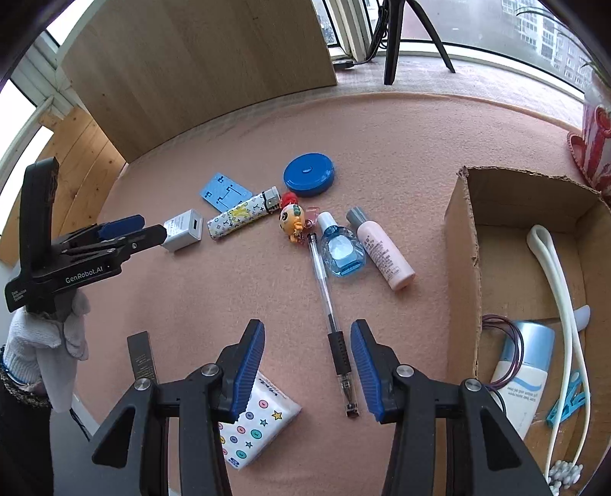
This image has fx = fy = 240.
### What is the Euclidean distance between the tissue pack near <259, 424> and the black strip near <141, 356>? [inches]
7.4 inches.

### Let me know the depth of the point at <377, 145>. [inches]
8.5 inches.

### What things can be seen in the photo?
There is an open cardboard box holding a roll-on bottle, a white cable and a blue clip, and on the table are a pen, small bottles, a round blue lid, a small toy figure, a patterned tube, a small white box and a dotted packet, with black grippers and a gloved hand also in view.

### Tell me the distance between the camera and the black strip near <141, 356>. [inches]
8.5 inches.

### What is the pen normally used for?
Writing or drawing

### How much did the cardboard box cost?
Can't tell from the photo

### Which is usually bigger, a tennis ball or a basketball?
A basketball

